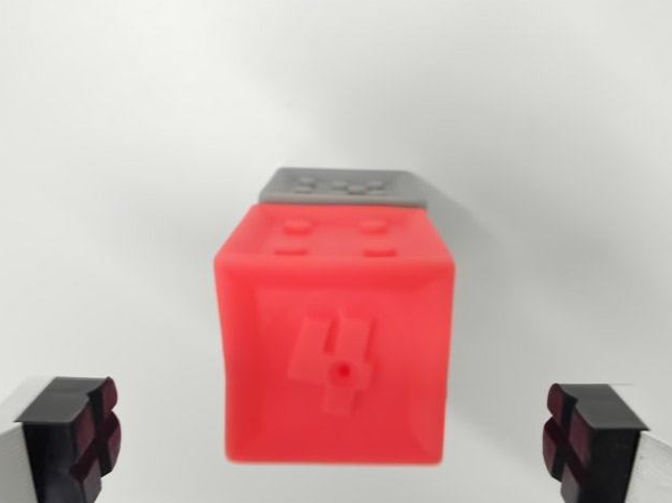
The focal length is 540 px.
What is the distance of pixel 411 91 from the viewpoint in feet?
0.707

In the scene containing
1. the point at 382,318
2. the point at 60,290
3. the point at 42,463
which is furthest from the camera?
the point at 60,290

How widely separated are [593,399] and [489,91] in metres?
0.147

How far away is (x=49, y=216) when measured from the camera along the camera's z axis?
233 millimetres

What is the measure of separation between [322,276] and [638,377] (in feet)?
0.633

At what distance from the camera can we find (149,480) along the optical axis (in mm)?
269

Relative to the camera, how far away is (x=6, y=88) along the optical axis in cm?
22.0

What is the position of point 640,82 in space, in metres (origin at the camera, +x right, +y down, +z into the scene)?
(0.119, -0.066, 0.211)

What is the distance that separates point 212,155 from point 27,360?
0.131 m

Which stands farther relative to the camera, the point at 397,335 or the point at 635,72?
the point at 635,72

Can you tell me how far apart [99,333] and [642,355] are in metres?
0.245

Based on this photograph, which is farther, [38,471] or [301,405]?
[301,405]

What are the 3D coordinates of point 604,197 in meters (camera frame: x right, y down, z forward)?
(0.111, -0.022, 0.224)

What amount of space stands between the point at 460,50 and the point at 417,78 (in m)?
0.019

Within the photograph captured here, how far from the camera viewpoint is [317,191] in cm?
19.8

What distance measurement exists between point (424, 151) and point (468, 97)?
0.089 ft

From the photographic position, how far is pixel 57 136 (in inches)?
8.83

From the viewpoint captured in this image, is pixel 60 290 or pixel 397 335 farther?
pixel 60 290

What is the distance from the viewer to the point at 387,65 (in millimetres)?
213

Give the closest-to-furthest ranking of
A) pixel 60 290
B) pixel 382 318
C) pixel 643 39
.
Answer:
pixel 382 318, pixel 643 39, pixel 60 290

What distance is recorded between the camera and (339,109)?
21.8 centimetres

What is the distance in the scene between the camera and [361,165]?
22.4cm

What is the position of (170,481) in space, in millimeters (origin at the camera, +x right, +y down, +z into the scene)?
(-82, 113, 268)
